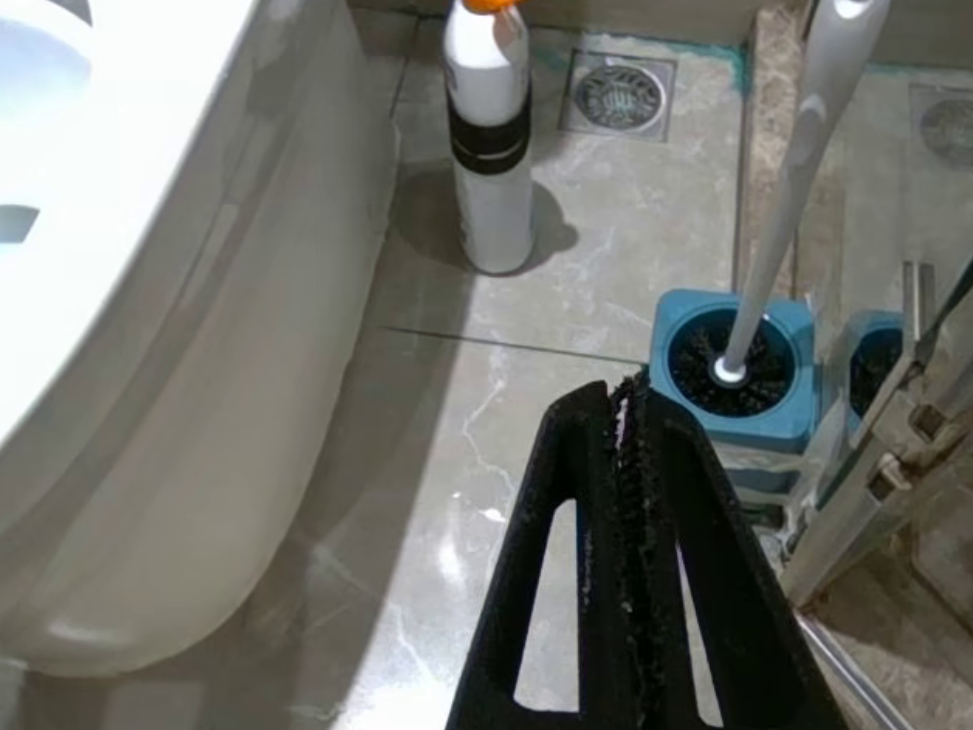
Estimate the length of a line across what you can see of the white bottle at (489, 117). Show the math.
True size ≈ 5.5 cm
Edge pixels: (450, 118), (531, 117)
Size in the image = √((531 - 450)² + (118 - 117)²) = 81 px
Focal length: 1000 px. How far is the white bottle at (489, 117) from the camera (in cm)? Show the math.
Depth = focal length · true size / size in the image = 1000 · 5.5 / 81 = 67.9 cm
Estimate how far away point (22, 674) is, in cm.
70.9
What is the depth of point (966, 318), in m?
0.377
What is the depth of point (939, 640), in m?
0.665
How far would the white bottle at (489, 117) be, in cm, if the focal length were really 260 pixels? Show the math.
Depth = focal length · true size / size in the image = 260 · 5.5 / 81 = 17.7 cm
